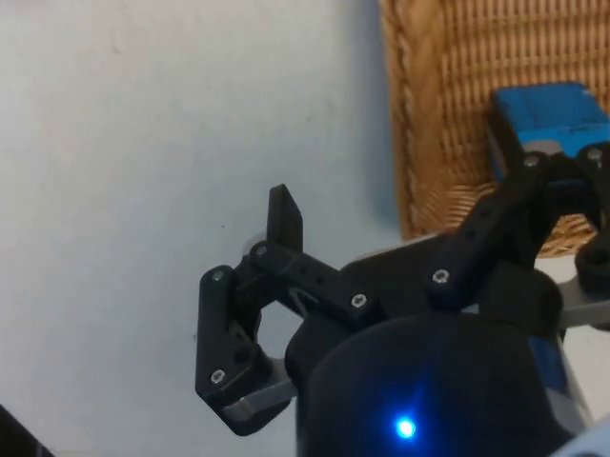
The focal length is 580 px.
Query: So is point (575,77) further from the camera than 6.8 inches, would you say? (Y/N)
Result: Y
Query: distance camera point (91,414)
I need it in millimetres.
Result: approximately 573 millimetres
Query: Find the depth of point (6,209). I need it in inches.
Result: approximately 16.7 inches
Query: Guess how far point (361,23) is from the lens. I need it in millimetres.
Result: approximately 339 millimetres
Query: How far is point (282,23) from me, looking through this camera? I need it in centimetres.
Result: approximately 34.0 centimetres
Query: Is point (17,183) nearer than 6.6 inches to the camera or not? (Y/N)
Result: N
